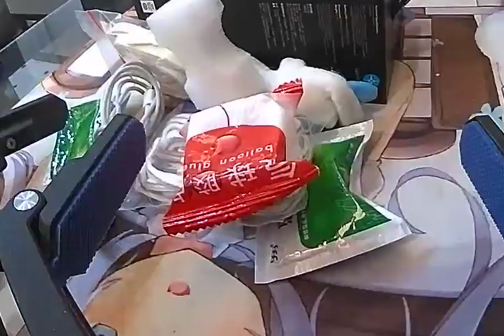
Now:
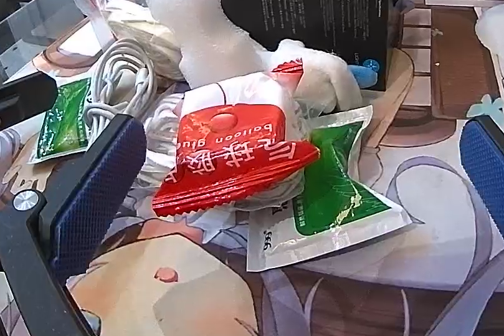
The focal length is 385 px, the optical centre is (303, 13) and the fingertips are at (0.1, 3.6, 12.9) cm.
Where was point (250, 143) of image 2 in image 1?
[252, 164]
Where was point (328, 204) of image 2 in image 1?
[330, 218]
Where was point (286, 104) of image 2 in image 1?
[287, 124]
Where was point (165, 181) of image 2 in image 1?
[174, 201]
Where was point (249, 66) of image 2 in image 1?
[251, 86]
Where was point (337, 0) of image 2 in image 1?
[336, 18]
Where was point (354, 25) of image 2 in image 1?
[353, 42]
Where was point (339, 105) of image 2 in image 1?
[341, 120]
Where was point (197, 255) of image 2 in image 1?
[208, 269]
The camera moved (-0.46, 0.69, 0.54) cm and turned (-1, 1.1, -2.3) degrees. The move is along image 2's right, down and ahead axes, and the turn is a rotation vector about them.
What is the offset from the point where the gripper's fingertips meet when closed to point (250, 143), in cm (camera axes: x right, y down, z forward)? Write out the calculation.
In image 1: (252, 164)
Lens distortion: small
With the camera's turn undone = (252, 164) rotated by (1, -1.1, 2.3) degrees = (239, 154)
Disparity in x = 239 - 250 = -11 px
Pixels from centre = 239 - 303 = -64 px
Depth = (focal length * move right - pixels from centre * move ahead) / disparity = (385 * (-0.46) - (-64) * 0.54) / (-11) = (-177.1 - (-34.56)) / (-11) = -142.54 / (-11) = 13.0 cm
Right of the camera ≈ -1.9 cm
Down from the camera ≈ 4.6 cm
Offset = (right, down, depth) - fingertips = (-1.9, 4.6, 13.0) - (0.1, 3.6, 12.9) = (-2.0, 1.0, 0.1) cm
If I closed now, would that point be between the fingertips? yes
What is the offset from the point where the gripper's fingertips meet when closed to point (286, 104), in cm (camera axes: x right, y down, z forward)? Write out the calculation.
In image 1: (287, 124)
Lens distortion: too large to triangulate
Depth ≈ 14.6 cm
Right of the camera = (x - centre x) * depth / focal length = (286 - 303) * 14.6 / 385 = -0.6 cm
Down from the camera = (y - centre y) * depth / focal length = (104 - 13) * 14.6 / 385 = 3.5 cm
Offset = (right, down, depth) - fingertips = (-0.6, 3.5, 14.6) - (0.1, 3.6, 12.9) = (-0.7, -0.1, 1.7) cm
If I closed now, would that point be between the fingertips? no
